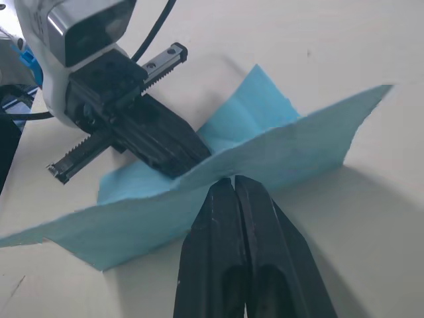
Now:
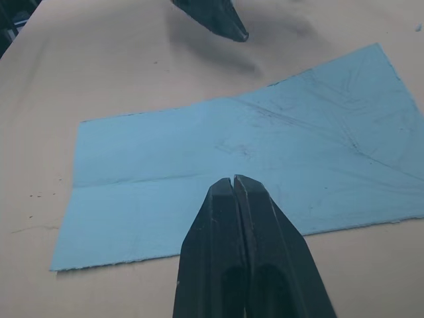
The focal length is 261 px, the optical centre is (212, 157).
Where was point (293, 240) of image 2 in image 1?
on the gripper
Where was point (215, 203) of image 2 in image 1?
on the gripper
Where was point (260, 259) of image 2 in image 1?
on the gripper
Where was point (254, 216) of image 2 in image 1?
on the gripper
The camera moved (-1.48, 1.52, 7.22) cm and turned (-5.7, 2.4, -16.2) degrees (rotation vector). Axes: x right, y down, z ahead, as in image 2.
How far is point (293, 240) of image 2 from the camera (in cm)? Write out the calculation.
Match in image 1: it moves with the camera, so can't triangulate
Depth ≈ 6.4 cm
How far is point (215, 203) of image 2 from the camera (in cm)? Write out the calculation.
Match in image 1: it moves with the camera, so can't triangulate
Depth ≈ 7.2 cm
